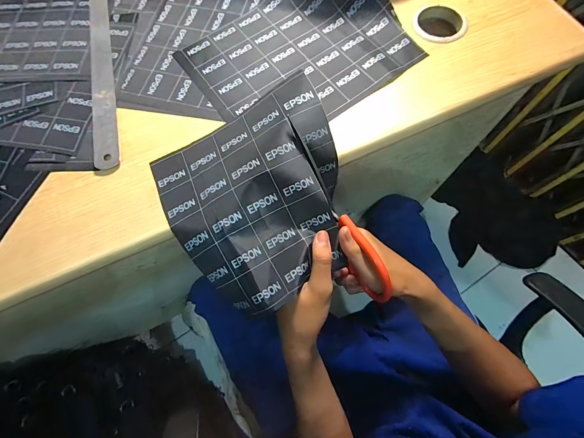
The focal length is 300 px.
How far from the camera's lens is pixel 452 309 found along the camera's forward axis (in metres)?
0.34

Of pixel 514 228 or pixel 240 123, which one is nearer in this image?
pixel 240 123

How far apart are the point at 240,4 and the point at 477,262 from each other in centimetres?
101.8

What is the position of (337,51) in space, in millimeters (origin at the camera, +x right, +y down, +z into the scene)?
(57, -210, 380)

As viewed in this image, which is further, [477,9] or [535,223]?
[535,223]

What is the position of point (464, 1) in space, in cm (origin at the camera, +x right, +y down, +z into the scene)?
(22.8, -28.7, 40.0)

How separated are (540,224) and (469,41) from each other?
2.888 ft

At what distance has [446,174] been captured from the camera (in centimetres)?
65.1

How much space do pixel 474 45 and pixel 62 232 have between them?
1.706ft

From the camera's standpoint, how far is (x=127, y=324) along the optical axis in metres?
0.67

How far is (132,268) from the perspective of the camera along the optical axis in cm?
40.2

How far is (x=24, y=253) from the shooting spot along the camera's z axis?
0.31 meters

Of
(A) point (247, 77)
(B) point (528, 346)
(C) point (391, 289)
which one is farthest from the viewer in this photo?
(B) point (528, 346)

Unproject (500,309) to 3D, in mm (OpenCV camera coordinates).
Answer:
(671, 292, 971)

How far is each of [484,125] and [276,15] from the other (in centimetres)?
35.6

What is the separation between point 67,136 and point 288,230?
0.926 feet

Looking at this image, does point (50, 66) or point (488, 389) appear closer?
point (488, 389)

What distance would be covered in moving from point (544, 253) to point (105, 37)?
4.125 feet

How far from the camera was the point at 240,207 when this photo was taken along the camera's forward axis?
299mm

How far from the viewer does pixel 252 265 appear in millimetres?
295

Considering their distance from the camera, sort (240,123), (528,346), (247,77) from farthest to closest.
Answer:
(528,346) → (247,77) → (240,123)

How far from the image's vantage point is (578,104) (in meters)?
0.77

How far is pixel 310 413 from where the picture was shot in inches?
12.98
